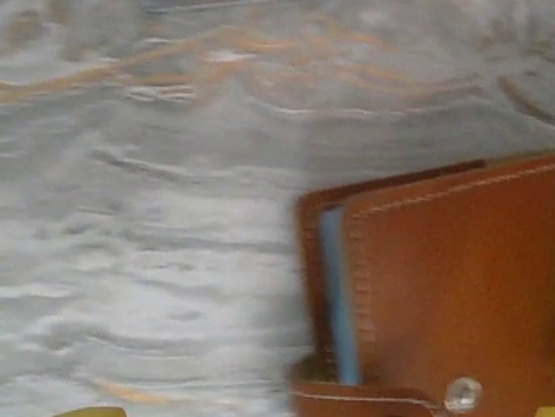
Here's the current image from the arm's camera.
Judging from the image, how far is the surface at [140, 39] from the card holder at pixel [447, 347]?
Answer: 0.103 metres
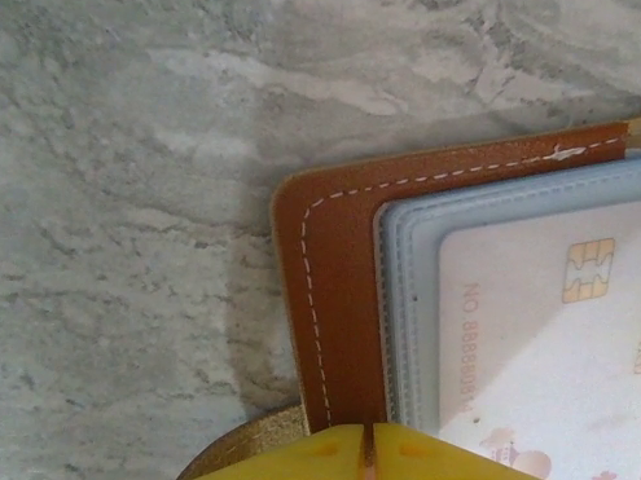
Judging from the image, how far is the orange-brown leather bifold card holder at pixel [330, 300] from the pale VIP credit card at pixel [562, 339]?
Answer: 0.043 metres
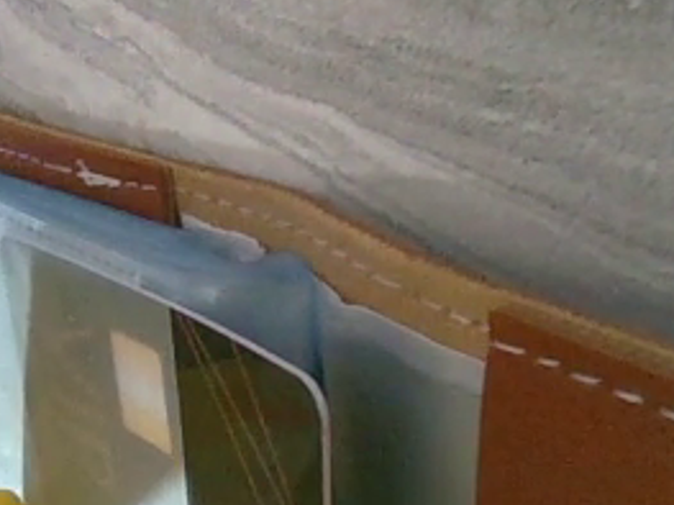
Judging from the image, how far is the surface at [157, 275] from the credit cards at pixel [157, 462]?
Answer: 0.020 metres
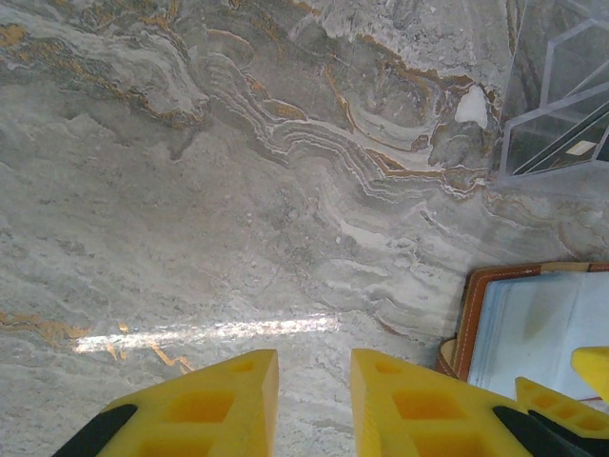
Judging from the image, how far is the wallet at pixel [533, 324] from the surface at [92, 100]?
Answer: 0.243 metres
